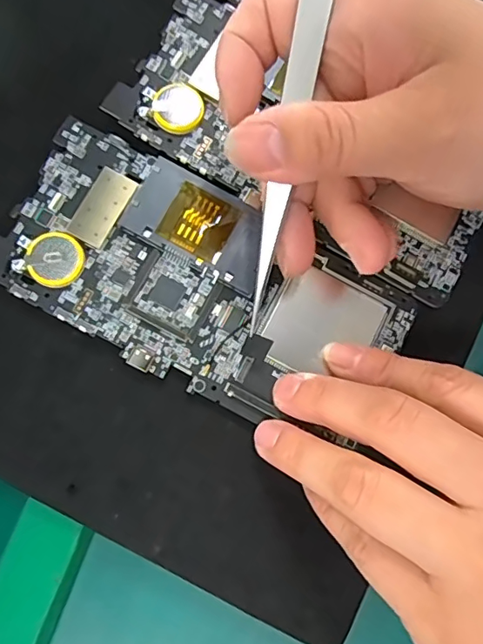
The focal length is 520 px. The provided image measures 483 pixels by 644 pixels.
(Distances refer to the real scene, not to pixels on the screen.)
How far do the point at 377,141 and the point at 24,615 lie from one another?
201 mm

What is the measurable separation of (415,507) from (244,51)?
0.465 feet

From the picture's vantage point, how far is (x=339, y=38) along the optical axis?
15.1cm

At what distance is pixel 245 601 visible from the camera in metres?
0.187

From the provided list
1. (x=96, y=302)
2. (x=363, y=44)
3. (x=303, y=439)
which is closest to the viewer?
(x=363, y=44)

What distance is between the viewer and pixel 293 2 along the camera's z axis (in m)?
0.153

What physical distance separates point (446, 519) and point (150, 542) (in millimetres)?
103

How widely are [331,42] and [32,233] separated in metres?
0.123

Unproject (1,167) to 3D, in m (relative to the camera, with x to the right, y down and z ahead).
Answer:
(-0.096, -0.062, 0.207)

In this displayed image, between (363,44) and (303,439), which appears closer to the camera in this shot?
(363,44)

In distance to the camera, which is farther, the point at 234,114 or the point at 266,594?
the point at 266,594

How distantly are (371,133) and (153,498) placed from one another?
0.460 feet

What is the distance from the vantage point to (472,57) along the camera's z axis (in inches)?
5.44

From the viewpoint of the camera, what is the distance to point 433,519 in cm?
13.9

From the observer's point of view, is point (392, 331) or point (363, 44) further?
point (392, 331)

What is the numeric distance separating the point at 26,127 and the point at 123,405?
0.120m

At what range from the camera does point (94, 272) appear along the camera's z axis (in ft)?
0.635

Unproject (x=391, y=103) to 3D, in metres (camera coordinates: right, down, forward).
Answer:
(0.042, -0.062, 0.146)

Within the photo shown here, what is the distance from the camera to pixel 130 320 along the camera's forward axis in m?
0.193

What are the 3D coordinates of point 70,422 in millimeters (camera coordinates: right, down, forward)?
(-63, 37, 192)

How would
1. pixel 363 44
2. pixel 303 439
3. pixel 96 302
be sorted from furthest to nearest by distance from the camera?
pixel 96 302, pixel 303 439, pixel 363 44

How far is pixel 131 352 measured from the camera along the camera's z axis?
19.1cm

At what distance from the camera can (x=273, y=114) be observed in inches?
5.98
